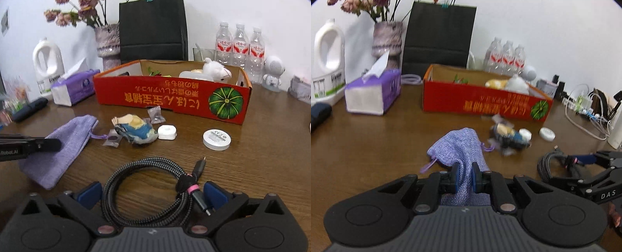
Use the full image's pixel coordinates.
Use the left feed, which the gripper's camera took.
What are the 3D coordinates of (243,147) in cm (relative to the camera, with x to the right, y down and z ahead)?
(12.9, 2.7, 20.6)

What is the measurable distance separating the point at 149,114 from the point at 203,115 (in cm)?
9.9

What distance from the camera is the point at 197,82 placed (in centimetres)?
25.0

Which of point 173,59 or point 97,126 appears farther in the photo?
point 173,59

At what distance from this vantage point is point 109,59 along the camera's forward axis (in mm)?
643

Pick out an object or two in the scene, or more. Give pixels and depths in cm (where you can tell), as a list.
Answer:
- white plush toy (216,71): 29.9 cm
- small blue-and-yellow toy (134,128): 22.6 cm
- coiled black braided cable (148,183)
- round white disc (217,140): 20.8 cm
- red cardboard box (174,96): 28.3 cm
- white case (167,132): 23.0 cm

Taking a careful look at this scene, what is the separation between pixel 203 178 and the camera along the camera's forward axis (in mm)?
165

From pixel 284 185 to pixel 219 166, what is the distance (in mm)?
94

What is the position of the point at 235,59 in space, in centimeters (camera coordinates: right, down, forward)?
(29.2, -25.4, 50.0)

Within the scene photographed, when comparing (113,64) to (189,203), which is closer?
(189,203)

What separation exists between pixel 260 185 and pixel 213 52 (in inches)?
21.93

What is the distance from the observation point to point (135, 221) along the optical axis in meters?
0.107

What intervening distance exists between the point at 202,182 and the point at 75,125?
0.205 m

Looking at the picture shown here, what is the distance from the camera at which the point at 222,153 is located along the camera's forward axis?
0.647 feet

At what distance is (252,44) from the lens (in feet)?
1.445

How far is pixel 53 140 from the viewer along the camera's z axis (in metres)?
0.189

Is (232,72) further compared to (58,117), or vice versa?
(232,72)

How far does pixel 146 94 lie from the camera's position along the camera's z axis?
0.305 m
